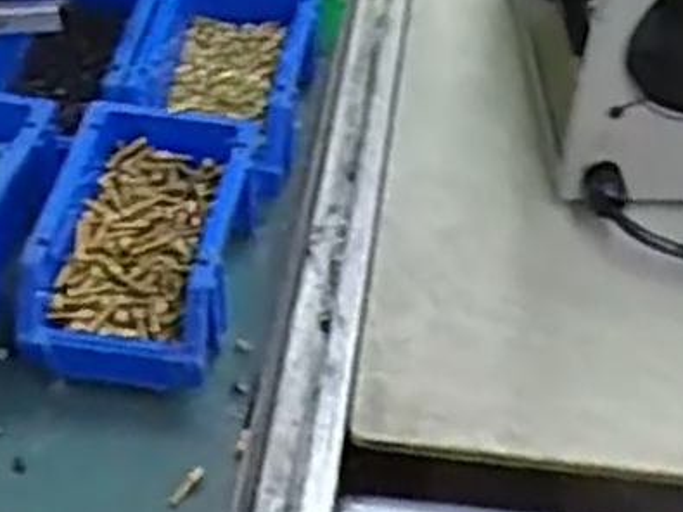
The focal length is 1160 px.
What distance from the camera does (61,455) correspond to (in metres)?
0.614

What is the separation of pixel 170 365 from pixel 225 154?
14.5 centimetres

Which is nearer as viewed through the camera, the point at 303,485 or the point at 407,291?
the point at 303,485

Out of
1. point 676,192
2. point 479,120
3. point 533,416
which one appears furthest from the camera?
point 479,120

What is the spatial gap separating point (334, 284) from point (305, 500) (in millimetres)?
154

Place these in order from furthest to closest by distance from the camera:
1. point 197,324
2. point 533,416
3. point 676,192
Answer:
point 676,192, point 533,416, point 197,324

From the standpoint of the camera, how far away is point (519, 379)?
68.3cm

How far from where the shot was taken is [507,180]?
0.777 m

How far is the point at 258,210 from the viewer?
2.357ft

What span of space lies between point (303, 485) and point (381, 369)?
0.091m

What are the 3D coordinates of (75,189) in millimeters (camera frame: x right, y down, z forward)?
(-151, -38, 666)

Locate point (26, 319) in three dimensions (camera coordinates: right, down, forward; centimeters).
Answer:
(-16.3, 3.3, 60.8)

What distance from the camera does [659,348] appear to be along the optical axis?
2.276ft

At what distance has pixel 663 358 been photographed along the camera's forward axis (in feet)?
2.259

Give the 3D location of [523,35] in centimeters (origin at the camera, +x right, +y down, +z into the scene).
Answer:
(14.0, -16.9, 88.2)

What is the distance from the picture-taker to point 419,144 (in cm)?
81.1

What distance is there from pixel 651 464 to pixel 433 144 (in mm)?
279

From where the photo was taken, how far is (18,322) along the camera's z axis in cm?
60.7

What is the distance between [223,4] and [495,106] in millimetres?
206

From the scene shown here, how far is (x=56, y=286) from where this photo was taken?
0.628 metres

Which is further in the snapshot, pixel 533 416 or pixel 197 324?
pixel 533 416

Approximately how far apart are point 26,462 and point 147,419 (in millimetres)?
65
